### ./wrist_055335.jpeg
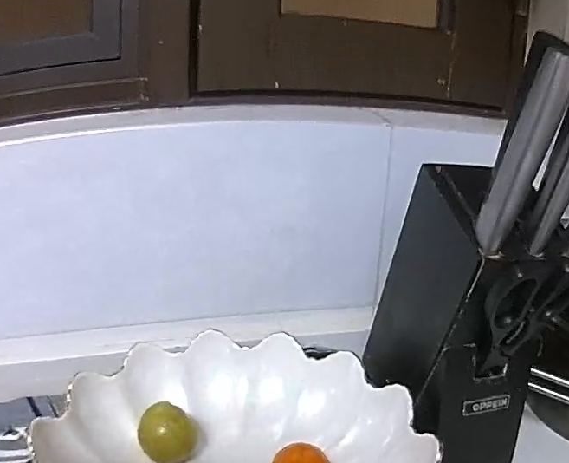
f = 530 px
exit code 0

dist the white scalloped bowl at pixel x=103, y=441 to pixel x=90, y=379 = 2.0 inches
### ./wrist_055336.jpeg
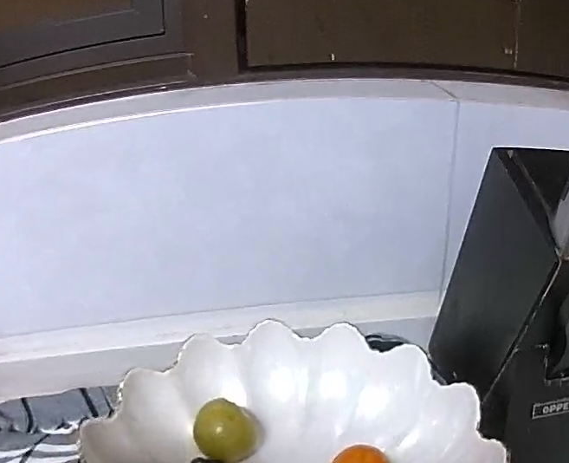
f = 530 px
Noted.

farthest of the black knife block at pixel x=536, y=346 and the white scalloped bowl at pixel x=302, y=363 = the white scalloped bowl
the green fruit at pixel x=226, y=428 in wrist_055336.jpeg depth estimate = 14.2 inches
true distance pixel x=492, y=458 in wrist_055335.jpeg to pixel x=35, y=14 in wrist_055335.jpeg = 24.7 inches
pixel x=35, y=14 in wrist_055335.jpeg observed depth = 20.1 inches
